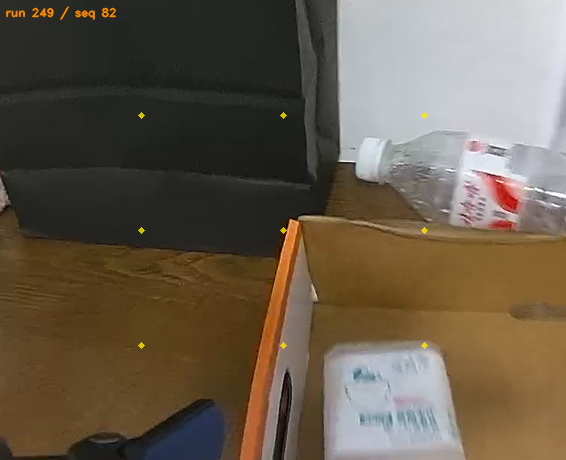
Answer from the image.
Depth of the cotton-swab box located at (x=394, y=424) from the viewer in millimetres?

239

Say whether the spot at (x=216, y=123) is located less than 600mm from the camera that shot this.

yes

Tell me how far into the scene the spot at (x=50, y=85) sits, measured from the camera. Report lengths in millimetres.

337

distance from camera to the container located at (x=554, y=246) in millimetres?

283

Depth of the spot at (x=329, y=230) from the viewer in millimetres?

305

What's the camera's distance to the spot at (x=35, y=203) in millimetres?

408

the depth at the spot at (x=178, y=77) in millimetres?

312

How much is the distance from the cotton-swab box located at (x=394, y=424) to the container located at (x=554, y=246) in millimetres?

137

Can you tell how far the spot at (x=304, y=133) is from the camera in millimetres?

315

